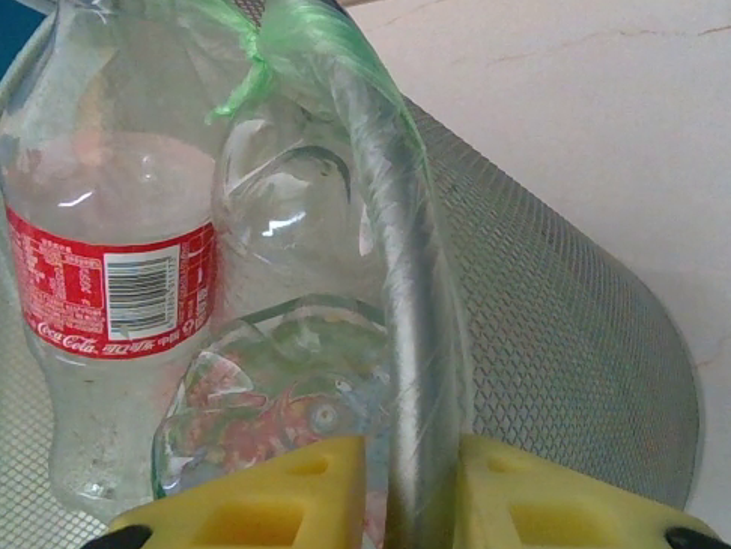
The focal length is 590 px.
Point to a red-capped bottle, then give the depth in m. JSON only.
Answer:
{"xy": [110, 238], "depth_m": 0.160}

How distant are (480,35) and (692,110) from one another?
17.3 centimetres

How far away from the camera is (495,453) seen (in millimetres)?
82

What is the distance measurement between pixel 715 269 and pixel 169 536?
31.7cm

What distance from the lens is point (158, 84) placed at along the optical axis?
5.96 inches

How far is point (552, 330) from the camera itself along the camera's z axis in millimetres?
154

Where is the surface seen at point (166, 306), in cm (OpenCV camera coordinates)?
(-5.9, 0.9, 18.1)

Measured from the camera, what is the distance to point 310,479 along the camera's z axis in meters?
0.076

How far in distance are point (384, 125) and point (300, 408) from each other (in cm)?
5.3

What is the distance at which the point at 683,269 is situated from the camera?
31.3cm

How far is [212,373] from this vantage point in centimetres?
11.5

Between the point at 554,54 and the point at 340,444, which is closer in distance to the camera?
the point at 340,444

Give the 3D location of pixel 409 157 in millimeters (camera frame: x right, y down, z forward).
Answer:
(7, -17, 87)

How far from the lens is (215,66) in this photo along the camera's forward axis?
15.0 cm

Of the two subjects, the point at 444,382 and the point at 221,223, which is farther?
the point at 221,223

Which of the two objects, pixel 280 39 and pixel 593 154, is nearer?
pixel 280 39

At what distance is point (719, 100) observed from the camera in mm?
314

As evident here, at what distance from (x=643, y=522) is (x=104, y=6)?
0.150 meters
